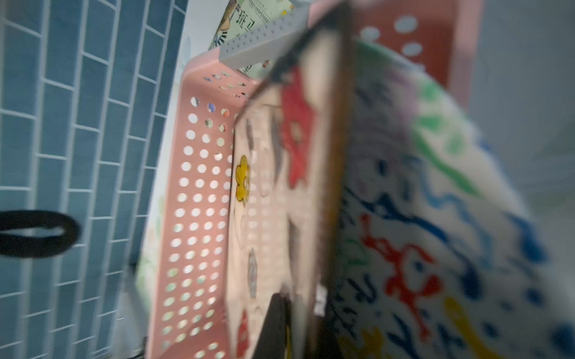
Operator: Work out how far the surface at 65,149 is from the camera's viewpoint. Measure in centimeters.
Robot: about 38.6 cm
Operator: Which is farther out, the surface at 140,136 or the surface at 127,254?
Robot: the surface at 127,254
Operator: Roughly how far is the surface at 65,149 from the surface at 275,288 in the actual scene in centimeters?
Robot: about 52.5 cm
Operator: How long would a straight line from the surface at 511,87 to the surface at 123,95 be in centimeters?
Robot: about 57.4 cm
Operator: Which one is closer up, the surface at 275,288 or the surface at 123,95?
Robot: the surface at 275,288
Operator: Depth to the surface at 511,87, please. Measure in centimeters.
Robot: about 11.4 cm
